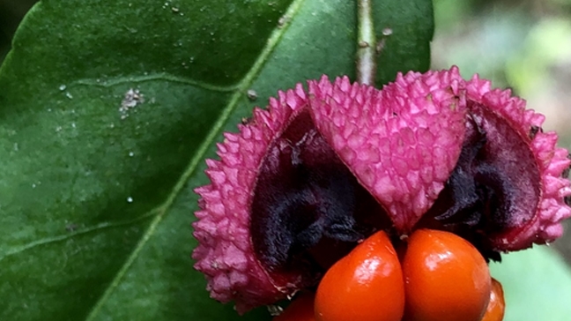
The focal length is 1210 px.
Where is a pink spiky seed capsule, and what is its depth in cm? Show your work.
Pixel: (373, 178)
Endpoints: (198, 215), (555, 141)
Size in pixels = sqrt((555 - 198)**2 + (215 - 141)**2) = 365 px
Real size ~ 1.9 cm
Distance = focal length * real size / size in pixels = 1210 * 1.9 / 365 = 6.3 cm
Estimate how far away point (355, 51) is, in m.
0.071
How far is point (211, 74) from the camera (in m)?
0.069
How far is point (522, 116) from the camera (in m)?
0.065
